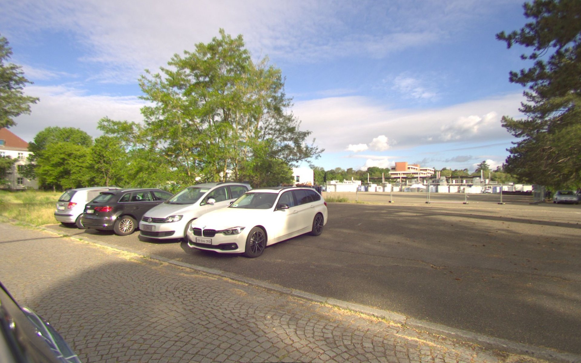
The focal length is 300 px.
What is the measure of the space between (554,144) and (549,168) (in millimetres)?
5277

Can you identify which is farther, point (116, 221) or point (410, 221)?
point (410, 221)

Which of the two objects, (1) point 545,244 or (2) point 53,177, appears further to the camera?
(2) point 53,177

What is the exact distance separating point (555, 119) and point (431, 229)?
4099 centimetres

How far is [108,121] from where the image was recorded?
15536 millimetres

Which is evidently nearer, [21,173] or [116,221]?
[116,221]

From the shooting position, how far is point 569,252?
644cm

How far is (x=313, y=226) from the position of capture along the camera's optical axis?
8.53m

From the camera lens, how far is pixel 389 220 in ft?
38.9

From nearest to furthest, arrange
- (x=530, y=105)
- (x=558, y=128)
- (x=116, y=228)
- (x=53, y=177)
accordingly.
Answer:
(x=116, y=228), (x=558, y=128), (x=530, y=105), (x=53, y=177)

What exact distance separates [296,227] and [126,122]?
1190cm

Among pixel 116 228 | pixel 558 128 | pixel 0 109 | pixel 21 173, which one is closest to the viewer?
pixel 116 228

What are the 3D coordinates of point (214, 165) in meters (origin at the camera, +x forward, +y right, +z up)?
(15.16, -3.61, 0.75)

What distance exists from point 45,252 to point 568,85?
42.5 feet

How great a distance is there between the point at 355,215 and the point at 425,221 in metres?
3.29

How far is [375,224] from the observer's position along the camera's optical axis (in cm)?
1115

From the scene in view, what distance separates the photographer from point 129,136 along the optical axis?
1608 cm

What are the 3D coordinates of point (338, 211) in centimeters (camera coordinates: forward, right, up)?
(1595, 277, -160)

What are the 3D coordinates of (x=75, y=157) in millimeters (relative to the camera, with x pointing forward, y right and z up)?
(66578, -46340, 4960)

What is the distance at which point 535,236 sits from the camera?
324 inches

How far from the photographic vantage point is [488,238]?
804 cm

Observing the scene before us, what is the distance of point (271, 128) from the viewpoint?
21093 mm

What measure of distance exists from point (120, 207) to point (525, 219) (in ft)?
47.3
